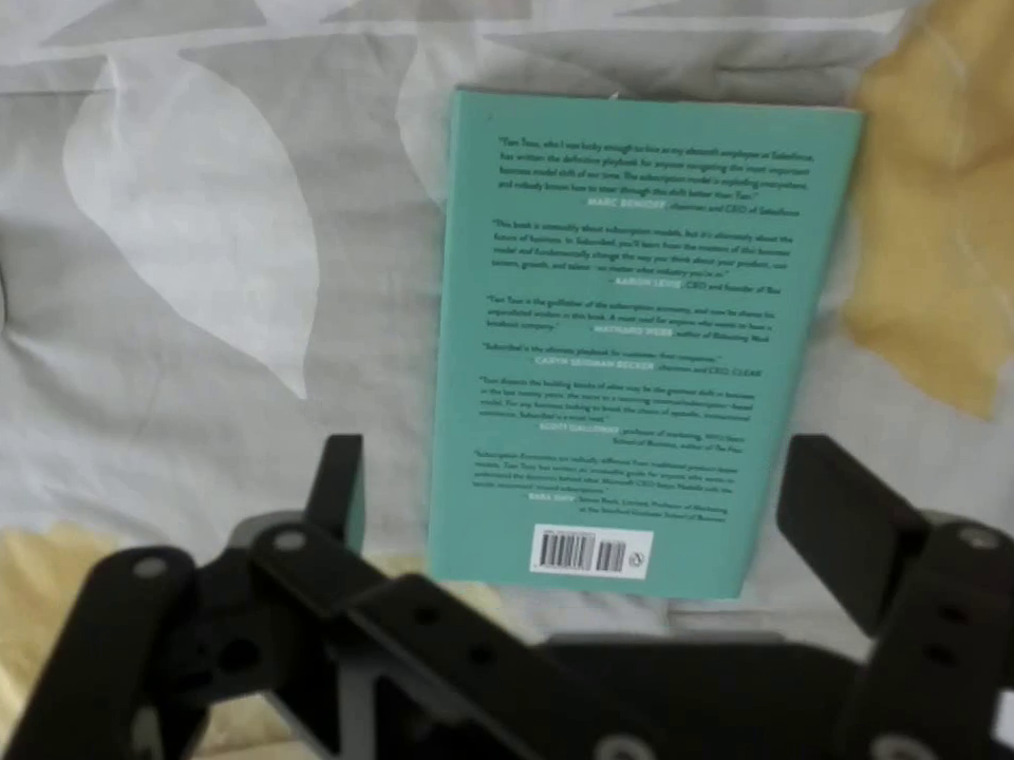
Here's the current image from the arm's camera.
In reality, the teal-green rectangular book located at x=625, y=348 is 6.5 inches wide.
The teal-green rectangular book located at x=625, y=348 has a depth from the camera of 13.8 inches.
